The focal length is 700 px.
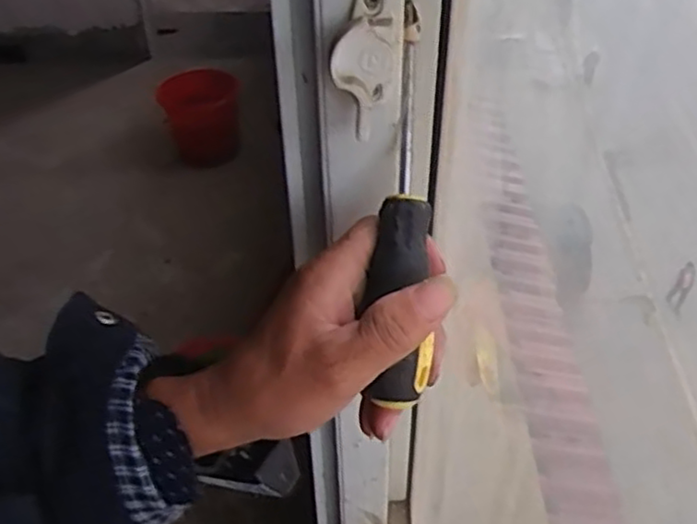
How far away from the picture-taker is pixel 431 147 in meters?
0.42

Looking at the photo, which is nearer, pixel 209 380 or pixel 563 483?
pixel 209 380

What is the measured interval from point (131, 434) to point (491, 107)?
2.33 m

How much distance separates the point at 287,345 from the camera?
33.1cm

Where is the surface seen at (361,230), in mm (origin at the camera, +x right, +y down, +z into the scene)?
(7, -16, 356)

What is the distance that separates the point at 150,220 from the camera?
8.598ft

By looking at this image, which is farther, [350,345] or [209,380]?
[209,380]

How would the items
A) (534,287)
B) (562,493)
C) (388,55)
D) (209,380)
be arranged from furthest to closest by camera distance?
(534,287) → (562,493) → (209,380) → (388,55)

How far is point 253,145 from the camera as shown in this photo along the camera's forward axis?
8.098 feet

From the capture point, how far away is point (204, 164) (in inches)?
99.16

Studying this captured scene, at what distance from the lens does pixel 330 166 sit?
14.75 inches

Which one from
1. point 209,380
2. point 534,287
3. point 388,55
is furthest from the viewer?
point 534,287

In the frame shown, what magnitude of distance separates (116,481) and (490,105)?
2309 mm

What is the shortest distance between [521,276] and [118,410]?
5.799 feet

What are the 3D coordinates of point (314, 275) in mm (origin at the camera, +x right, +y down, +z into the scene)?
(-16, 7, 338)

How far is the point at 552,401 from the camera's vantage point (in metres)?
1.69

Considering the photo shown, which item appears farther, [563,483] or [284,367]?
[563,483]

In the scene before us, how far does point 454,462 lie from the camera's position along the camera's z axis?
2.192 feet

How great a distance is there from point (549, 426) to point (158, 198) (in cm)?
162.8

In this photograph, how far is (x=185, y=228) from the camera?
262.8 cm

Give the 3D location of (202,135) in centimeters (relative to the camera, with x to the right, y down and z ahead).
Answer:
(-52.1, -45.2, 248.1)

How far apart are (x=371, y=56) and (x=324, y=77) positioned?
3.5 centimetres

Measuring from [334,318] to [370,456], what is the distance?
260 millimetres
